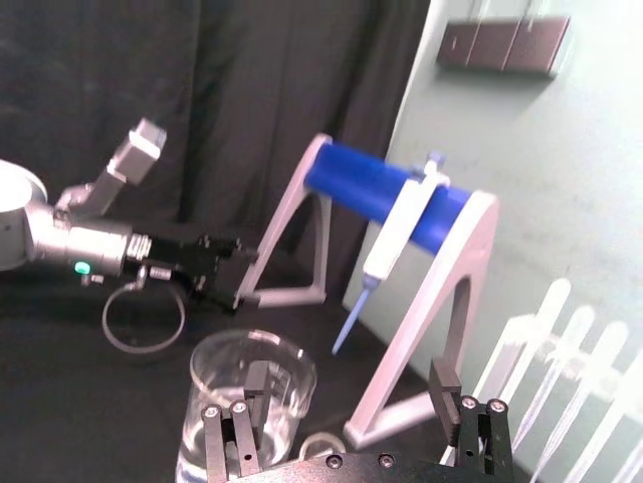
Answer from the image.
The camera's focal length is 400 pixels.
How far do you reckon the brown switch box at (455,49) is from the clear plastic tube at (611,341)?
73.5 centimetres
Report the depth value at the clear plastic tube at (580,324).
30.4 centimetres
